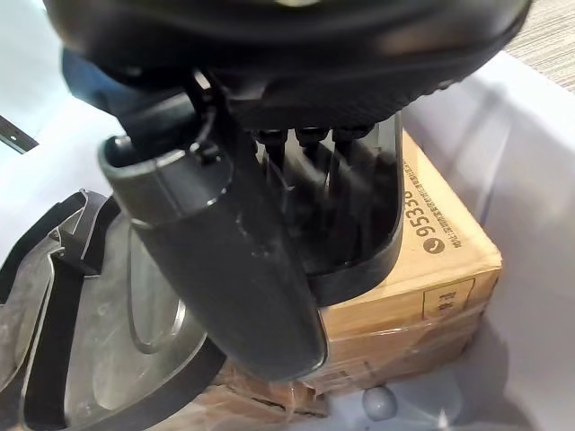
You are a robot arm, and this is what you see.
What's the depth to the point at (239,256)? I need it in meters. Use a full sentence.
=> Judging by eye, the point at (239,256) is 0.063 m from the camera.
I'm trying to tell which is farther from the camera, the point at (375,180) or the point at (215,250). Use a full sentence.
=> Of the point at (375,180) and the point at (215,250), the one with the larger depth is the point at (375,180).
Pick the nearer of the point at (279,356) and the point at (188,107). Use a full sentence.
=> The nearer to the camera, of the point at (279,356) and the point at (188,107), is the point at (188,107).
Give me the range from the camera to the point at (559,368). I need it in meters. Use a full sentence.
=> From the lens, the point at (559,368) is about 0.145 m away.
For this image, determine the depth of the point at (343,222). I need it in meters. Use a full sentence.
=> From the viewpoint of this photo, the point at (343,222) is 0.110 m away.
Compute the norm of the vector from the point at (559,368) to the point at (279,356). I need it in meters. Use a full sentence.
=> The distance separating the point at (559,368) and the point at (279,356) is roughly 0.168 m.
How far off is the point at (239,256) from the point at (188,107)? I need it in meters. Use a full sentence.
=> Measured point to point, the point at (188,107) and the point at (239,256) are 0.033 m apart.
